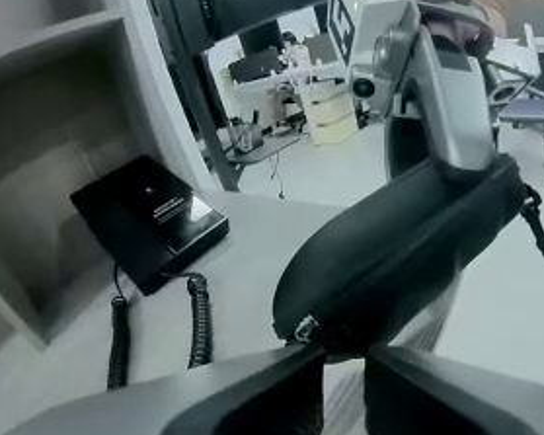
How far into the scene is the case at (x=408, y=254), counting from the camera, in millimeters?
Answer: Approximately 103 millimeters.
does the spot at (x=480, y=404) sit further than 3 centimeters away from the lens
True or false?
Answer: True.
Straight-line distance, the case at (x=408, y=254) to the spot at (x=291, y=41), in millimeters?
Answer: Approximately 3160 millimeters.
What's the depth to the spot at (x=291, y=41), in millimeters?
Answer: Approximately 2704 millimeters.
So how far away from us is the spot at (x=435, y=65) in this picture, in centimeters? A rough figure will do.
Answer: Approximately 12 centimeters.
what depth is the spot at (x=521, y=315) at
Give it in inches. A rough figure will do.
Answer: Approximately 30 inches.
